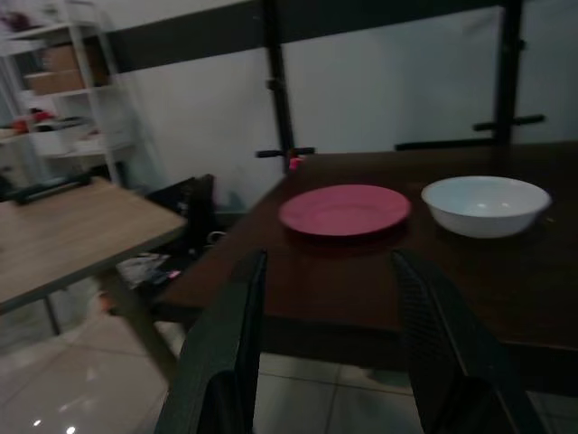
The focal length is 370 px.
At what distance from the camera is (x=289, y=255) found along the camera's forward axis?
477 mm

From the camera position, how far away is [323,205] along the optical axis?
600mm

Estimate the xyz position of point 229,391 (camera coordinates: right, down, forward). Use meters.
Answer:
(-0.010, 0.031, 0.063)

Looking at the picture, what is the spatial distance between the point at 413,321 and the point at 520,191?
1.539ft

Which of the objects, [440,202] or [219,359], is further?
[440,202]

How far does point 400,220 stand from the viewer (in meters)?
0.500

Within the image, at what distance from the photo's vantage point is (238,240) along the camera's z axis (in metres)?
0.541

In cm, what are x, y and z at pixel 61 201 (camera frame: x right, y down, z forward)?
(-55.6, -2.1, 89.0)

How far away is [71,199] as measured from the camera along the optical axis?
2.892 ft

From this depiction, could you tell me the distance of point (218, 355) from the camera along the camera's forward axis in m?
0.066

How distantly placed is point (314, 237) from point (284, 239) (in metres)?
0.046

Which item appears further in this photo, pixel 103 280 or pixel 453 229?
pixel 103 280

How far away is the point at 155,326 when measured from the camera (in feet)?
2.313

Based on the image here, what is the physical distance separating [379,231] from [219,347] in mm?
441

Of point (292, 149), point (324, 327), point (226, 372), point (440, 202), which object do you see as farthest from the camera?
point (292, 149)

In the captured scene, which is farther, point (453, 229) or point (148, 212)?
point (148, 212)

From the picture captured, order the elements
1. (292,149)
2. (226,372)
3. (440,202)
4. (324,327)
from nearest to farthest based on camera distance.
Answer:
(226,372) < (324,327) < (440,202) < (292,149)

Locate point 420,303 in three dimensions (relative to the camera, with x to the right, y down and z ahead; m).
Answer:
(0.030, 0.022, 0.084)

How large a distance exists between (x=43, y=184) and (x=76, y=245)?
0.450 meters

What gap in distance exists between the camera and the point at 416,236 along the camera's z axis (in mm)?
468

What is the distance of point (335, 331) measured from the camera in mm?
346

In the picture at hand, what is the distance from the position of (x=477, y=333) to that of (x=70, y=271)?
0.567m

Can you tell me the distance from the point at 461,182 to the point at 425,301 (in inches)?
18.29
